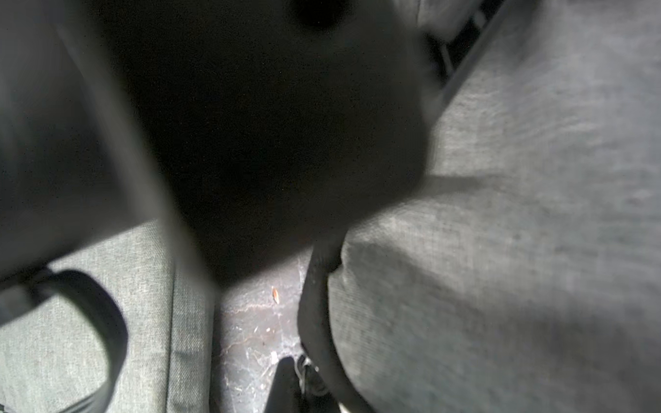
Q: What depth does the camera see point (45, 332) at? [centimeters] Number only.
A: 18
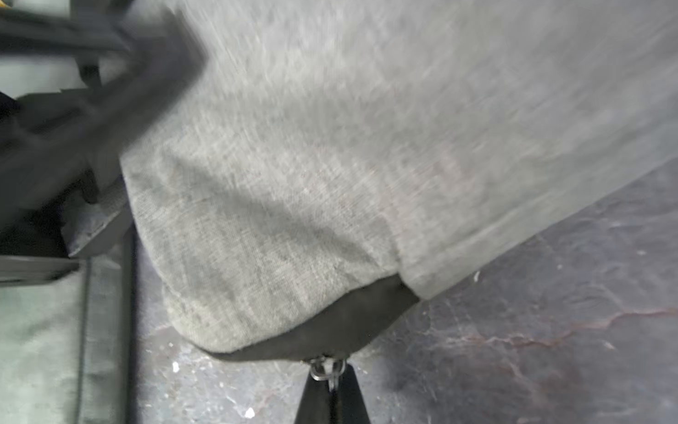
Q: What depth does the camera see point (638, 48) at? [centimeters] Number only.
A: 8
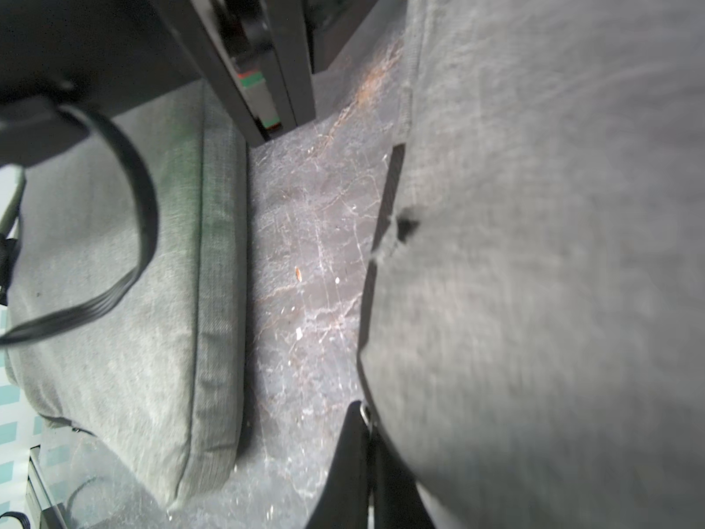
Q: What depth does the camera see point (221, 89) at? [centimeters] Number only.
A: 9
